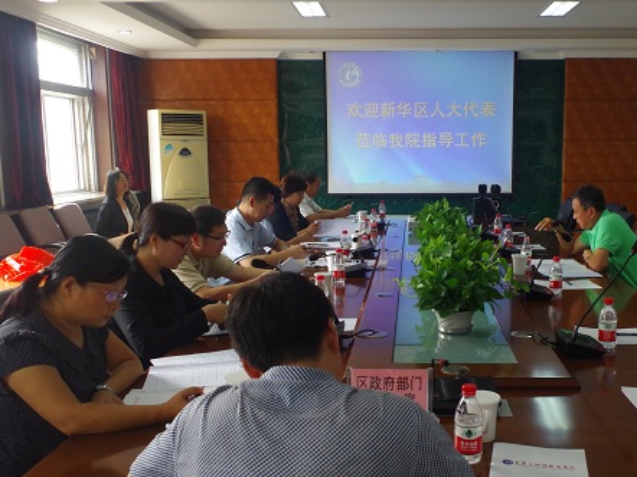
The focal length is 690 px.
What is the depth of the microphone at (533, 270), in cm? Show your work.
Edges: (525, 233), (529, 299)
Physical span across the line of sight ~ 30.8 cm
Span in pixels = sqrt((529 - 525)**2 + (299 - 233)**2) = 66 px
Distance = focal length * physical span / span in pixels = 690 * 30.8 / 66 = 322.0 cm
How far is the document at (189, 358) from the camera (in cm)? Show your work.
Edges: (151, 363), (237, 355)
Physical span across the line of sight ~ 28.0 cm
Span in pixels = sqrt((237 - 151)**2 + (363 - 355)**2) = 86 px
Distance = focal length * physical span / span in pixels = 690 * 28.0 / 86 = 224.7 cm
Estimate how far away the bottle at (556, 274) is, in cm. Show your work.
Edges: (556, 255), (556, 298)
Physical span across the line of sight ~ 20.3 cm
Span in pixels = 298 - 255 = 43 px
Distance = focal length * physical span / span in pixels = 690 * 20.3 / 43 = 325.7 cm
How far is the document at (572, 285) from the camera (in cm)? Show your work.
Edges: (536, 284), (599, 284)
Physical span across the line of sight ~ 31.8 cm
Span in pixels = 599 - 536 = 63 px
Distance = focal length * physical span / span in pixels = 690 * 31.8 / 63 = 348.3 cm
